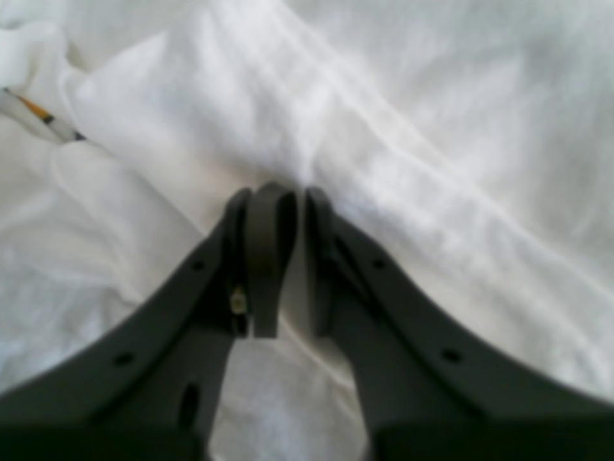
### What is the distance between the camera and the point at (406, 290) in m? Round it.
0.08

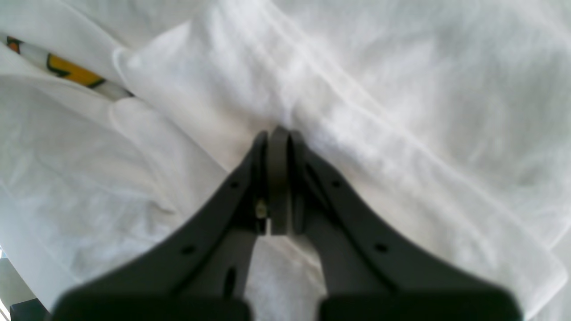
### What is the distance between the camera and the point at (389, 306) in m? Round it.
0.04

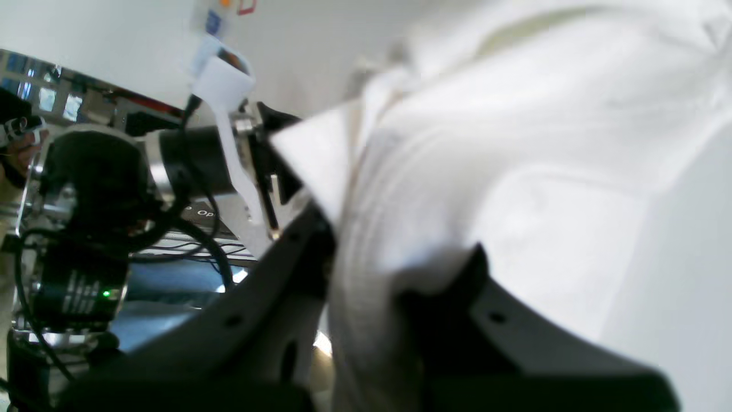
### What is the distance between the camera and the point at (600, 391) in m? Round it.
0.04

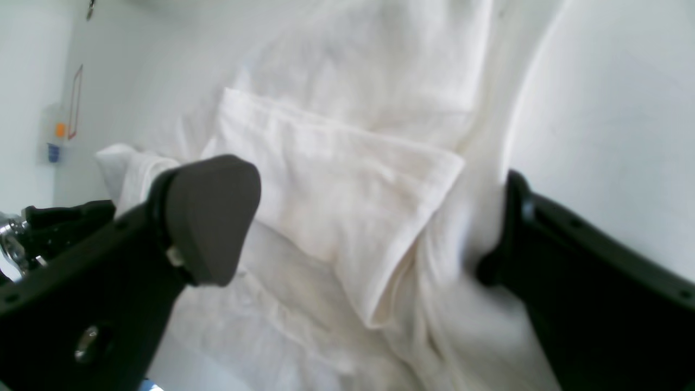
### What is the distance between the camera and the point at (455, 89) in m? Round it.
0.12

